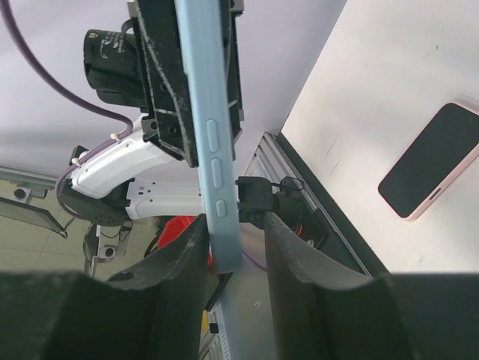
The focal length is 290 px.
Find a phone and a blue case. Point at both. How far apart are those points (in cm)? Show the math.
Phone: pixel (444, 148), depth ≈ 34.7 cm
Blue case: pixel (198, 16), depth ≈ 9.3 cm
Difference across the image ≈ 25.9 cm
Depth difference = 34.7 - 9.3 = 25.4 cm
Distance = √(difference across the image² + depth difference²) = √(25.9² + 25.4²) = 36.3 cm
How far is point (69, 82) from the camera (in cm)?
65.8
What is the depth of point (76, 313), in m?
0.037
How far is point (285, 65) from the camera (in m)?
0.741
